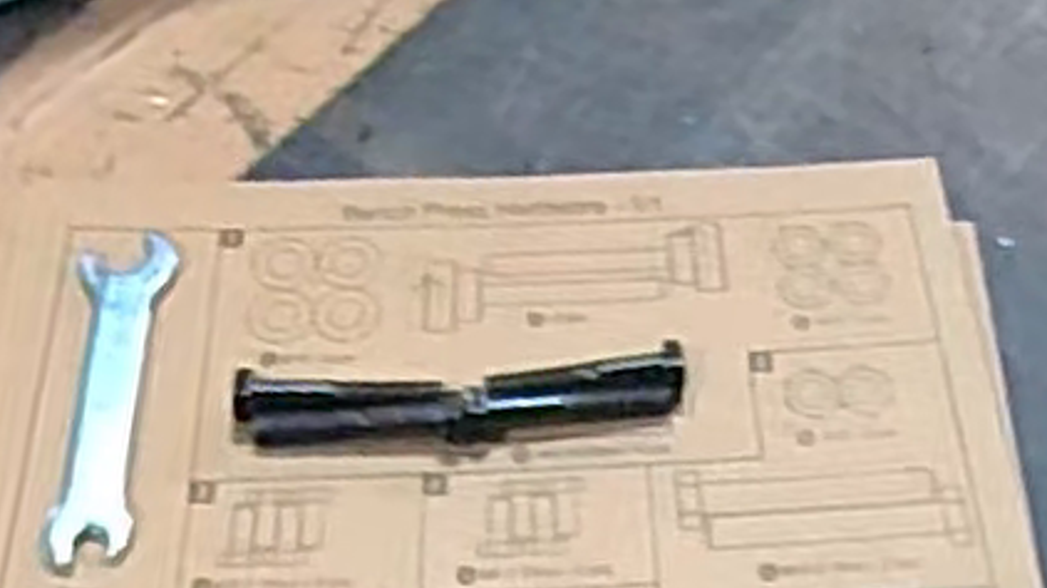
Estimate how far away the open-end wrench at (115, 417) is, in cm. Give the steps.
Edges: (145, 232), (106, 559)
Real span across the view ≈ 9.7 cm
Span in the image = √((145 - 106)² + (559 - 232)²) = 329 px
Focal length ≈ 1600 px
Distance from the camera = focal length × real span / span in the image = 1600 × 9.7 / 329 = 47.2 cm
